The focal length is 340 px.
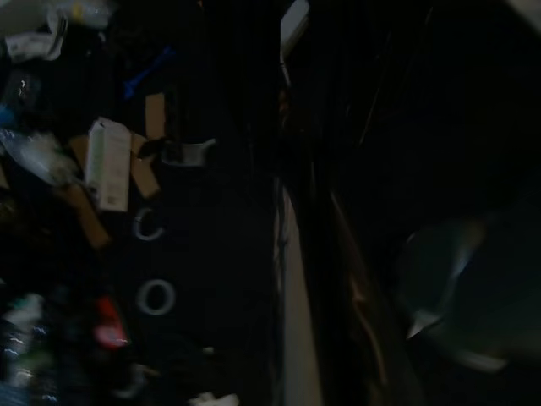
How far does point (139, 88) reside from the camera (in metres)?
0.626

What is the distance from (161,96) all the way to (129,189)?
0.180 metres

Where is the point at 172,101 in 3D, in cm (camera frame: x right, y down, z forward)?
(-17.7, -19.1, 60.1)

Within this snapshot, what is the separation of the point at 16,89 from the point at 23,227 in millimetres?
290

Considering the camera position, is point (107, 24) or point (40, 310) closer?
point (40, 310)

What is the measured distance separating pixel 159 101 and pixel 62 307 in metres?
0.387

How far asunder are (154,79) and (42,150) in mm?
233

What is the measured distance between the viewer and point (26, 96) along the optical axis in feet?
2.059

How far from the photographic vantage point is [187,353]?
20.09 inches

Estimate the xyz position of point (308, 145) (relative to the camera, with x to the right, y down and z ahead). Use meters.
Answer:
(0.008, -0.014, 0.074)

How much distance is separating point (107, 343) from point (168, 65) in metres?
0.498

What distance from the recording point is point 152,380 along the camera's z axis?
0.516 m

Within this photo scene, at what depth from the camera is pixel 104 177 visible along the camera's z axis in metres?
0.577

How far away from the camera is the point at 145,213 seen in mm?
578

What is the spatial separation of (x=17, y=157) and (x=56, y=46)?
24.3 cm

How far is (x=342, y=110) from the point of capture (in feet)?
0.235

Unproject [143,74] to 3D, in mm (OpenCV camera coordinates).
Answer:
(-240, -250, 625)

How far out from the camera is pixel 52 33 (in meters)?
0.660

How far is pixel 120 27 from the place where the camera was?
0.646m

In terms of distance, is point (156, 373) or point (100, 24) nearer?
point (156, 373)
